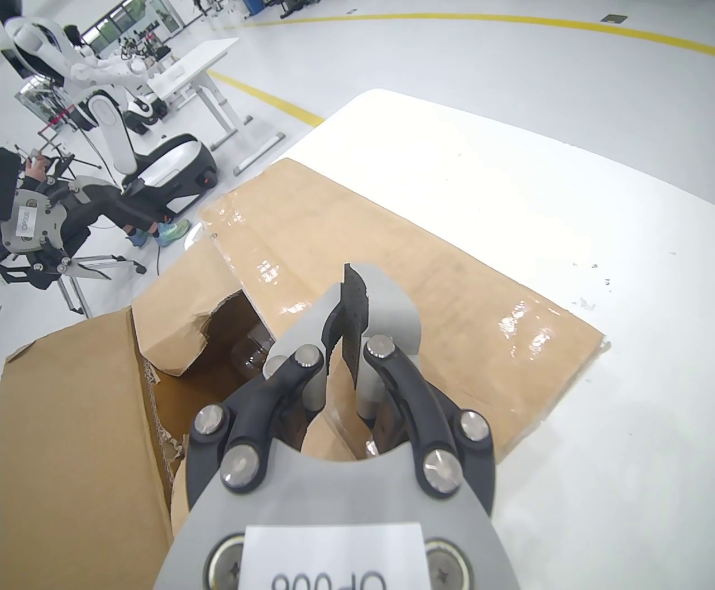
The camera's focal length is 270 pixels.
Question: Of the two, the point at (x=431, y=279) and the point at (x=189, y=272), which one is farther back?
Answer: the point at (x=189, y=272)

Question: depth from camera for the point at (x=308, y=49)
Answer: 108.8 inches

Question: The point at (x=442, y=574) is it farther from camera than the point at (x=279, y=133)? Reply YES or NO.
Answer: NO

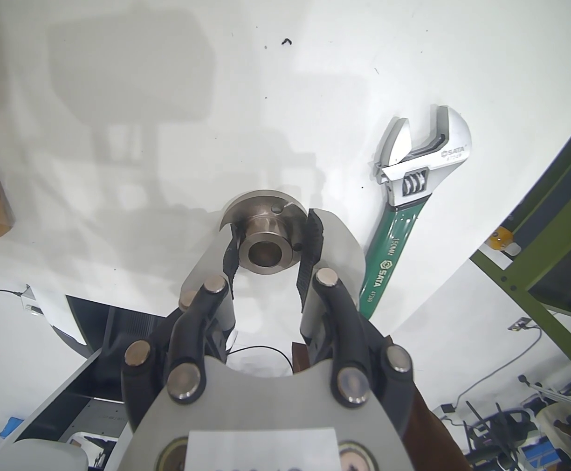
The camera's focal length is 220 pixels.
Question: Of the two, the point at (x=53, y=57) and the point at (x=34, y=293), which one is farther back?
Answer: the point at (x=34, y=293)

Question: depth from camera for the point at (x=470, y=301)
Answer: 46.5 inches

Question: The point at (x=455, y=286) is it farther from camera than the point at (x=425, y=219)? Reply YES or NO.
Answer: YES

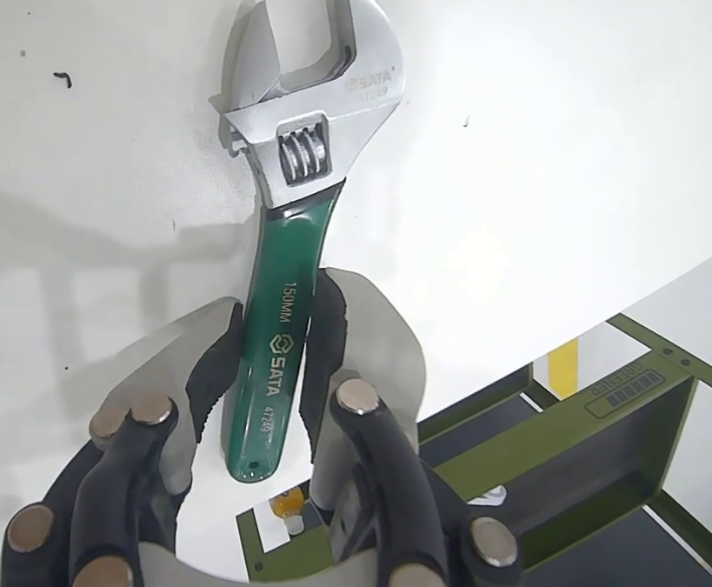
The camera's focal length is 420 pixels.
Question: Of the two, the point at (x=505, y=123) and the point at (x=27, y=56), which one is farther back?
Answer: the point at (x=505, y=123)

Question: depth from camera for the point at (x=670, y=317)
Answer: 60.5 inches

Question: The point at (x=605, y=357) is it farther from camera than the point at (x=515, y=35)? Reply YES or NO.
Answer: YES

